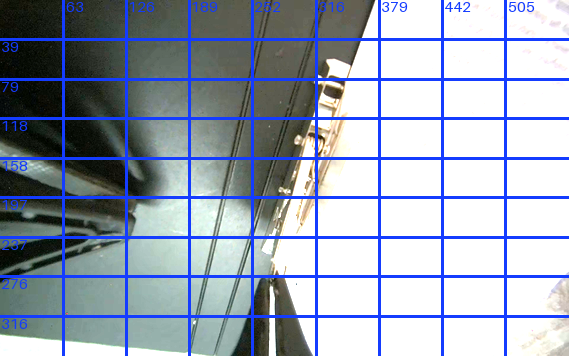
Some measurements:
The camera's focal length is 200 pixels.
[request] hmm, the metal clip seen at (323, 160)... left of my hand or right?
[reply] Relative to the end effector, the metal clip seen at (323, 160) falls on the right.
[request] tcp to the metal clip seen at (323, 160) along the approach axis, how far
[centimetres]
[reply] Measured along the approach axis, the fingertips are short of the metal clip seen at (323, 160) by 2.8 cm.
